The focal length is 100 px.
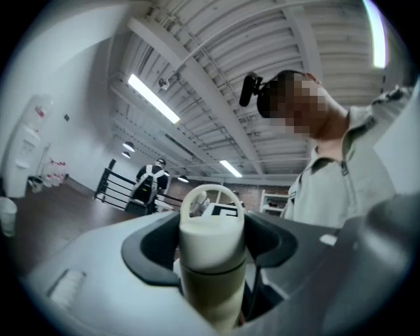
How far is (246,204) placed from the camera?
3450mm

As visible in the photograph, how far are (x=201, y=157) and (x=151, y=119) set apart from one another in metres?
2.034

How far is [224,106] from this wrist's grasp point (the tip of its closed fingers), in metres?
1.868

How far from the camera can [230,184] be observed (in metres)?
4.223

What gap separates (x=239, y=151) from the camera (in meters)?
2.974

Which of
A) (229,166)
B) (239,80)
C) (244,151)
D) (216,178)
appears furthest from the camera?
(216,178)

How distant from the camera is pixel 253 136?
222.6cm

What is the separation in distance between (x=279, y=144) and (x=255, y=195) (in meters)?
2.045

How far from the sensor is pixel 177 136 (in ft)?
9.226

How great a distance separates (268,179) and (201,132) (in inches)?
114.11

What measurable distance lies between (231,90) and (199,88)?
0.579 m

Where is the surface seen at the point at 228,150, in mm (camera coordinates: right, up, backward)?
(548, 500, -3132)

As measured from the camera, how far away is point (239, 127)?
6.493ft

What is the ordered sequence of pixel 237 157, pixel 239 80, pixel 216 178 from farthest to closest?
pixel 216 178, pixel 237 157, pixel 239 80

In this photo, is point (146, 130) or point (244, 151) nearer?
point (244, 151)

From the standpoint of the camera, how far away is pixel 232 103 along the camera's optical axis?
1.638 metres

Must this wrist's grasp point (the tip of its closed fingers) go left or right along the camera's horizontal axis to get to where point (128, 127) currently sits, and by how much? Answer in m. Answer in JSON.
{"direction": "left", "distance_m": 3.142}

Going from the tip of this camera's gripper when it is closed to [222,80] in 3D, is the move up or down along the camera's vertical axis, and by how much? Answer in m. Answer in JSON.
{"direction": "up", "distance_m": 1.445}

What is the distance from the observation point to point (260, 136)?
215.1 centimetres

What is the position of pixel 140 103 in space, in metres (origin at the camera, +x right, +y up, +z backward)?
(-1.807, 1.602, -1.945)

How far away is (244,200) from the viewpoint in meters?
3.551

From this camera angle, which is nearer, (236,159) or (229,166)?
(229,166)

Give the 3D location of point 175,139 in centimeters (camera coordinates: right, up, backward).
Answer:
(-106.4, 80.0, -281.0)

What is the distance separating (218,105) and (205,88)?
353 mm

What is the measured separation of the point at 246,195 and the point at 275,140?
2.327 meters

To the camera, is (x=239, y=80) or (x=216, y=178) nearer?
(x=239, y=80)

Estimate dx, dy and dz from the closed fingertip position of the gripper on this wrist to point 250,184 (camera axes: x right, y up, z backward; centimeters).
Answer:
(156.6, -68.5, -358.6)
